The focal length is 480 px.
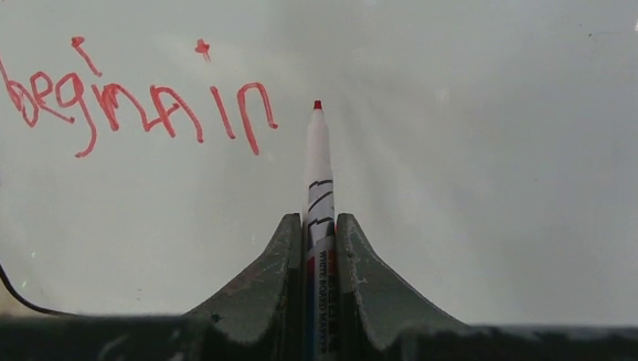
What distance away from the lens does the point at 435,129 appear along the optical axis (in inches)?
7.85

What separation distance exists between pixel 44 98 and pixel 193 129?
8.4cm

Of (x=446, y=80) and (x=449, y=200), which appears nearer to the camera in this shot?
(x=446, y=80)

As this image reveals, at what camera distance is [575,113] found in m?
0.180

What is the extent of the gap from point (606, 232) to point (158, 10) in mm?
218

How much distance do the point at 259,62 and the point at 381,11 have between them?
0.057m

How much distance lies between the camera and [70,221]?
0.300 meters

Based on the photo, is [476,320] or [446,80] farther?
[476,320]

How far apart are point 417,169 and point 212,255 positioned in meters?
0.136

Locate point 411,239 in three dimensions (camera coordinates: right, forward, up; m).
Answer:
(0.046, 0.237, -0.029)

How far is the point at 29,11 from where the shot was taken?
22.0 cm

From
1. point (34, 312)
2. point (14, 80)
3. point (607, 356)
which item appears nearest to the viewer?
point (607, 356)

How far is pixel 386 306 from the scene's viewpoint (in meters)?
0.078

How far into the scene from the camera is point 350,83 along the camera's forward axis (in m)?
0.198

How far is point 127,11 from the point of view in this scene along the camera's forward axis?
0.206 m

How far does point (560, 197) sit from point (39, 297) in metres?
0.356

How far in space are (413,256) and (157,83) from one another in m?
0.151

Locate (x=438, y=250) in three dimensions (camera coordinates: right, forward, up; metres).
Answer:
(0.060, 0.236, -0.034)

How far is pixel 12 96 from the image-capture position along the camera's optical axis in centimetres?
25.3

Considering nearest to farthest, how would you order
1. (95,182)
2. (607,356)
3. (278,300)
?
(607,356), (278,300), (95,182)

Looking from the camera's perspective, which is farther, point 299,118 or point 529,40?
point 299,118

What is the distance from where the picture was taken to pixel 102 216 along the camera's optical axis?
29.0 cm

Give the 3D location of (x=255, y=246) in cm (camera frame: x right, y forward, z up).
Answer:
(-3.5, 26.9, -3.7)
